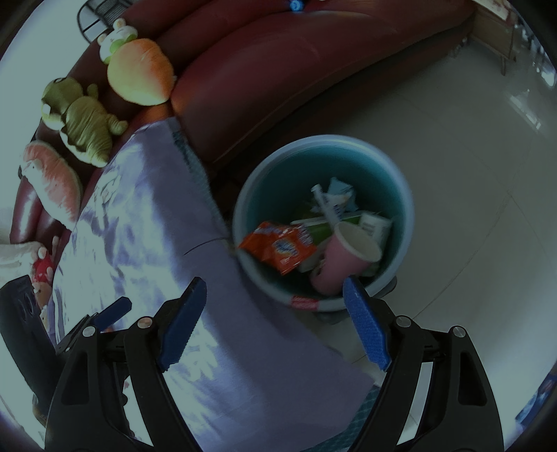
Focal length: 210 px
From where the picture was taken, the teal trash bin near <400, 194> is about 9 inches away.
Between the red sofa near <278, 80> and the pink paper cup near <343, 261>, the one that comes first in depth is the pink paper cup.
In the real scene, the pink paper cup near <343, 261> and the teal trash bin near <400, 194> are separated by 4 inches, point to point.
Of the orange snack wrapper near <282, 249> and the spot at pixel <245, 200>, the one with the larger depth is the spot at pixel <245, 200>.
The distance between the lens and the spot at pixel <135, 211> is 12 inches.
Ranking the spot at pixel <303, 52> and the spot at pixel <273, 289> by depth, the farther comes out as the spot at pixel <303, 52>.
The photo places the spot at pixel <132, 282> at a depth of 10 inches.
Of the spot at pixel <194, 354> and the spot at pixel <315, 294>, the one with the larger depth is the spot at pixel <315, 294>.
